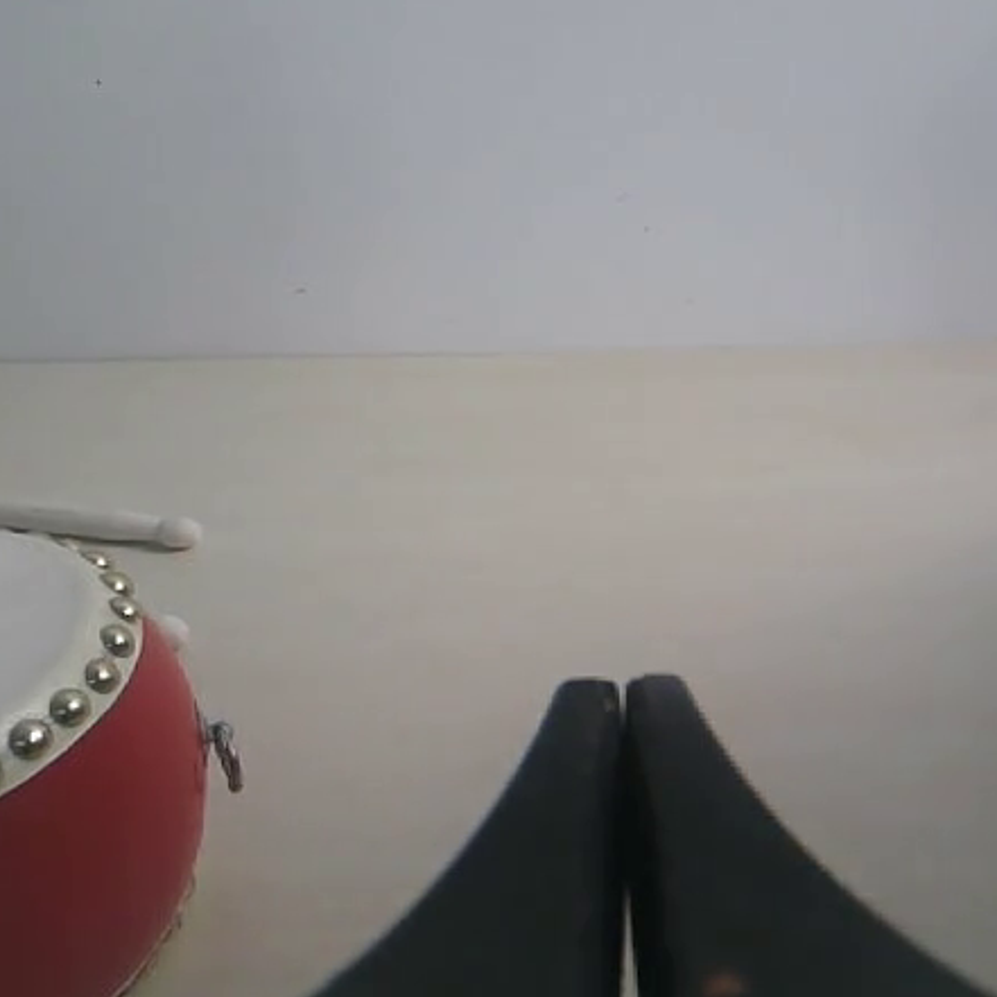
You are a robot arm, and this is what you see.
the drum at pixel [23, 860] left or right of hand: Left
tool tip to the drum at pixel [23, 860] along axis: 112 mm
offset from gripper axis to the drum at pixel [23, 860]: 135 mm to the left / 105 mm down
